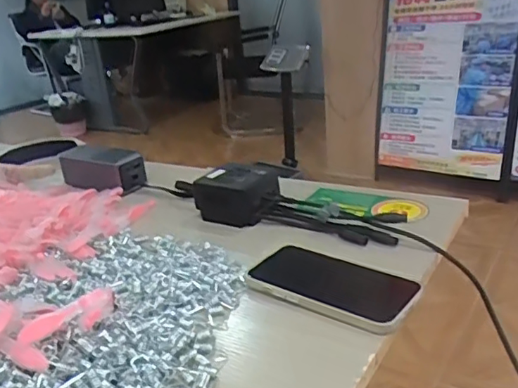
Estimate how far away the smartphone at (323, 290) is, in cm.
49.1
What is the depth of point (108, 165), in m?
0.771
